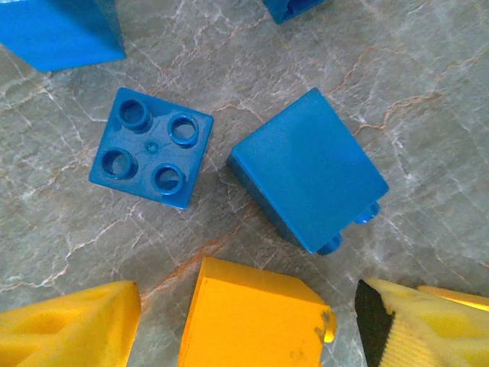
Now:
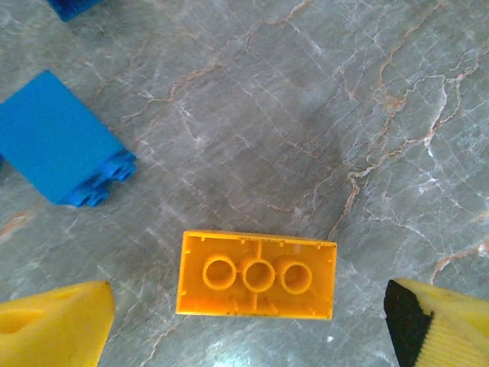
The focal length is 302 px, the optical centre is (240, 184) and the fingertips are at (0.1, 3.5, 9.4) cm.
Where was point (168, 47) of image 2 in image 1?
[385, 65]
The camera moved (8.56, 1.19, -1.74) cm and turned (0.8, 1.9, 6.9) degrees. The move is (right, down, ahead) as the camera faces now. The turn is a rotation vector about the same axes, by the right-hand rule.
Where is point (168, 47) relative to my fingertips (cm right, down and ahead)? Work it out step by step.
Match in image 1: (385, 65)
Lens distortion: small
With the camera's turn undone = (385, 65) rotated by (-0.8, -1.9, -6.9) degrees = (357, 56)
Parallax in x = 357 − 168 = 189 px
Pixels from centre = 357 − 240 = 117 px
Depth = (focal length × move right − pixels from centre × move ahead) ÷ parallax = (302 × 8.56 − 117 × (-1.74)) ÷ 189 = (2585.12 − (-203.58)) ÷ 189 = 2788.7 ÷ 189 = 14.8 cm
Right of the camera = (x − centre x) × depth ÷ focal length = (168 − 240) × 14.8 ÷ 302 = -3.5 cm
Down from the camera = (y − centre y) × depth ÷ focal length = (47 − 184) × 14.8 ÷ 302 = -6.7 cm
From the fingertips = (right, down, depth) − fingertips = (-3.5, -6.7, 14.8) − (0.1, 3.5, 9.4) = (-3.6, -10.2, 5.4) cm
Between the fingers? no
